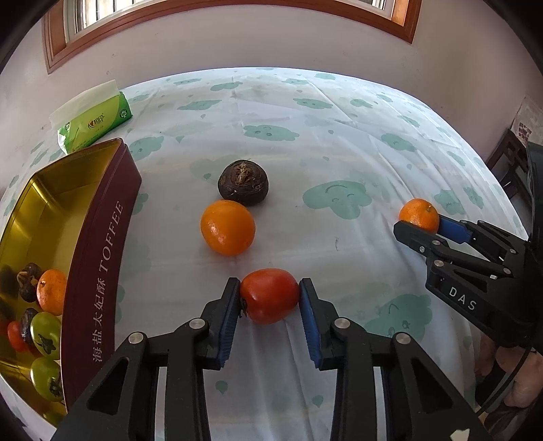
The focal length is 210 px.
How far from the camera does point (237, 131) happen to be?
233 mm

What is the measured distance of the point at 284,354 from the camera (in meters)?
0.111

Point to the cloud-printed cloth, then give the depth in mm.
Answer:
(339,142), 236 mm

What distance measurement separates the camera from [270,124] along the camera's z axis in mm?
247

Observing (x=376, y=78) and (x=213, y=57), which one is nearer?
(x=213, y=57)

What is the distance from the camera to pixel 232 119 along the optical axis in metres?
0.251

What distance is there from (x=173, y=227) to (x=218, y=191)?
1.97 inches

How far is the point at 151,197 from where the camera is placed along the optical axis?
0.171 m

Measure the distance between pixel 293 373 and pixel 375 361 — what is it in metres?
0.062

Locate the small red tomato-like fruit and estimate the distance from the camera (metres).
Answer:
(270, 295), 0.104 metres

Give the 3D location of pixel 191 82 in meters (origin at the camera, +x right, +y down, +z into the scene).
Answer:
(-0.174, -0.327, 0.354)

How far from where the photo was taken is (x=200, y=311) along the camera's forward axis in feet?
0.401

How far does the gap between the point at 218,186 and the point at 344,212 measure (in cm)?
10.9

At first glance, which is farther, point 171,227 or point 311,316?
point 171,227

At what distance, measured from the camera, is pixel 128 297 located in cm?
12.1

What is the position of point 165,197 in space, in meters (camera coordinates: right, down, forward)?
(-0.094, -0.030, 0.171)

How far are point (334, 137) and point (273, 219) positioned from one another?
0.516ft

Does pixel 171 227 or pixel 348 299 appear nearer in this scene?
pixel 348 299

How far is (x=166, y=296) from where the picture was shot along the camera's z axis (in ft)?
0.410

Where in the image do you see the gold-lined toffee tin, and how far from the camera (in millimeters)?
(102,244), 110 millimeters
